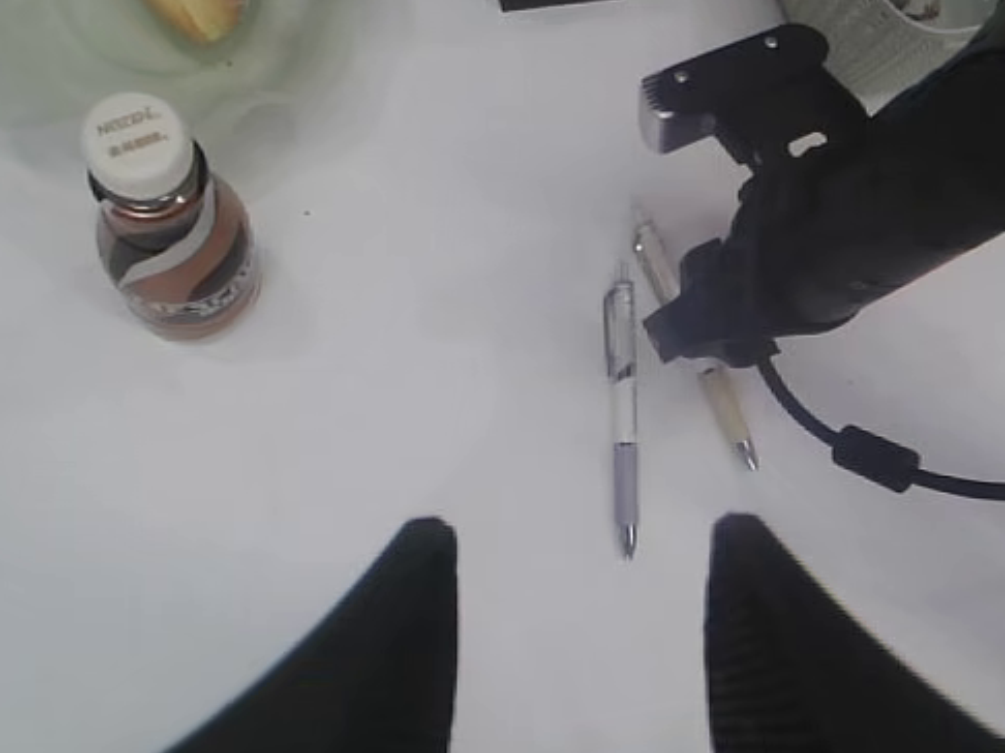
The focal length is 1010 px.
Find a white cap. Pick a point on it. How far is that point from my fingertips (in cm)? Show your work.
Where the fingertips would meet: pixel (585, 590), depth: about 12.0 cm
White cap: pixel (139, 154), depth: about 32.3 cm
Ahead = object depth - fingertip depth = 32.3 - 12.0 = 20.3 cm
Right of the fingertips: about -13.7 cm
Down from the fingertips: about -8.5 cm
Total distance = sqrt(ahead^2 + right^2 + down^2) = sqrt(20.3^2 + (-13.7)^2 + (-8.5)^2) = 25.9 cm
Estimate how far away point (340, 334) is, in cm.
48.6
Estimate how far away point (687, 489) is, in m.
0.506
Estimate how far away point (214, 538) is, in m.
0.451
